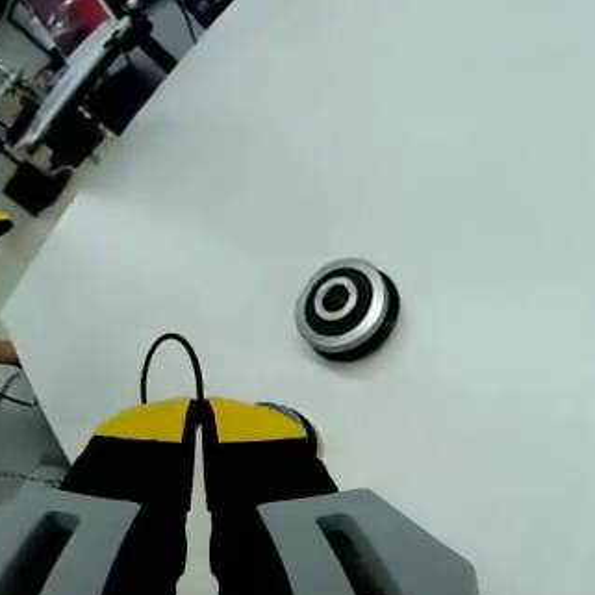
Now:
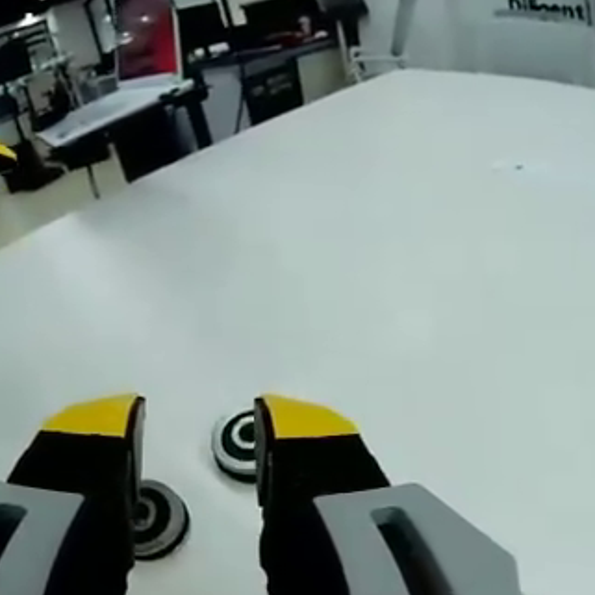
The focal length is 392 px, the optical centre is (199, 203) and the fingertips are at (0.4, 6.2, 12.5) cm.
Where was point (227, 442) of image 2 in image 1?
[309, 324]
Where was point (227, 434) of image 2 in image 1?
[306, 316]
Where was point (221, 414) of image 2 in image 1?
[295, 299]
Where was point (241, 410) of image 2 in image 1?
[310, 282]
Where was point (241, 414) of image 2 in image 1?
[316, 286]
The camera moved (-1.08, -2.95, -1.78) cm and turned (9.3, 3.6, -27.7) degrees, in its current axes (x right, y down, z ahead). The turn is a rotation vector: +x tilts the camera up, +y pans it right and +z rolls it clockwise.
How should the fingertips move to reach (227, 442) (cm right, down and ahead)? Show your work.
Same point in image 1: (309, 324)
Lens distortion: significant, but it mostly cancels in the depth
Without the rotation = (309, 324) rotated by (-9.3, -3.6, 27.7) degrees = (202, 429)
Disparity in x = 202 - 227 = -25 px
Pixels from centre = 202 - 199 = 3 px
Depth = (focal length * move right - pixels from centre * move ahead) / disparity = (392 * (-1.08) - 3 * (-1.78)) / (-25) = (-423.36 - (-5.34)) / (-25) = -418.02 / (-25) = 16.7 cm
Right of the camera: about 1.4 cm
Down from the camera: about 11.7 cm
From the fingertips = (right, down, depth) - fingertips = (1.4, 11.7, 16.7) - (0.4, 6.2, 12.5) = (1.0, 5.5, 4.2) cm
Between the fingers? no
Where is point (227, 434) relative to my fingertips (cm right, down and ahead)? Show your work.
Same point in image 1: (306, 316)
Lens distortion: significant, but it mostly cancels in the depth
Without the rotation = (306, 316) rotated by (-9.3, -3.6, 27.7) degrees = (204, 419)
Disparity in x = 204 - 227 = -23 px
Pixels from centre = 204 - 199 = 5 px
Depth = (focal length * move right - pixels from centre * move ahead) / disparity = (392 * (-1.08) - 5 * (-1.78)) / (-23) = (-423.36 - (-8.9)) / (-23) = -414.46 / (-23) = 18.0 cm
Right of the camera: about 1.4 cm
Down from the camera: about 12.1 cm
From the fingertips = (right, down, depth) - fingertips = (1.4, 12.1, 18.0) - (0.4, 6.2, 12.5) = (1.0, 5.9, 5.5) cm
Between the fingers? no
